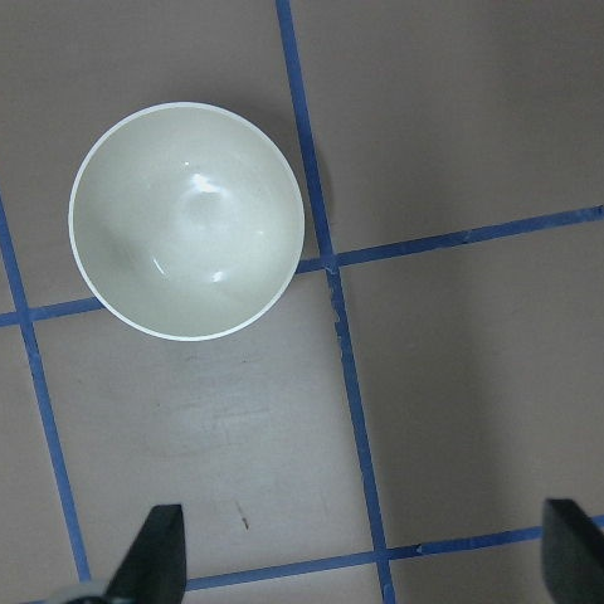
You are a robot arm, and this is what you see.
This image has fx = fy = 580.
The bowl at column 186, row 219 sits 32.2 cm from the gripper's fingertips.
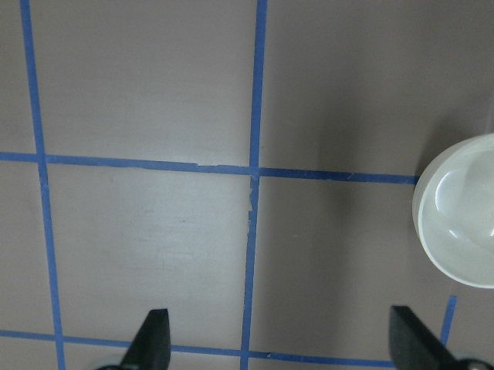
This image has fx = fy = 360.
The bowl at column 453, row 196 sits 31.5 cm from the gripper's fingertips.
